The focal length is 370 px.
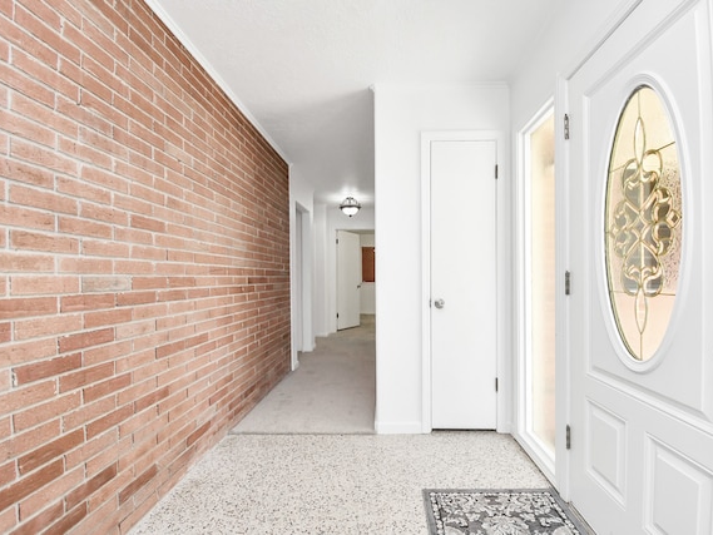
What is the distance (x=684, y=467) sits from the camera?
1.07 metres

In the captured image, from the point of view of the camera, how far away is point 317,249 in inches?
271

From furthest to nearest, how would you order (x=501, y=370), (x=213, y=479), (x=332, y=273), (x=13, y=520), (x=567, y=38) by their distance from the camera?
(x=332, y=273) → (x=501, y=370) → (x=213, y=479) → (x=567, y=38) → (x=13, y=520)

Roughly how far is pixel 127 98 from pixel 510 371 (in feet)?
8.95

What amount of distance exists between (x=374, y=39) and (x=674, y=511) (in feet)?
8.21

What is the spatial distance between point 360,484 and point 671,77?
220cm

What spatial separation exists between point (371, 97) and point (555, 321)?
2100mm

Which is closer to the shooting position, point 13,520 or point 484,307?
point 13,520

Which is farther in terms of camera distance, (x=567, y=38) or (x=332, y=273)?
(x=332, y=273)

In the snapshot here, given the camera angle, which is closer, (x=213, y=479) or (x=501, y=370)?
(x=213, y=479)

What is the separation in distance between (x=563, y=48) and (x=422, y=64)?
88 cm

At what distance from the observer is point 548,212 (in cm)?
219

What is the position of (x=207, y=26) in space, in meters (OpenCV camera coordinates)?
(-0.82, -1.33, 2.07)

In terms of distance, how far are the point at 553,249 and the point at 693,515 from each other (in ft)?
4.54

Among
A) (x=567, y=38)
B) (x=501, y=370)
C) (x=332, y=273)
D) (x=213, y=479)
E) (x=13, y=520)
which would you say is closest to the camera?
(x=13, y=520)

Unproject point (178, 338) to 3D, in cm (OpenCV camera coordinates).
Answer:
(-98, 40, 210)

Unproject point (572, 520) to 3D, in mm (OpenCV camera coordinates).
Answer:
(987, 1156, 1630)

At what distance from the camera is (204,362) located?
7.88 feet

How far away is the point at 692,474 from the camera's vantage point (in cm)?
104

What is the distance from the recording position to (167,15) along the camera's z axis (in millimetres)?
1996

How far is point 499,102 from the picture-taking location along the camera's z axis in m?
2.59

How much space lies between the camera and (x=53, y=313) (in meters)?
1.33

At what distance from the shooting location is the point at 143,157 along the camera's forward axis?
6.00 feet
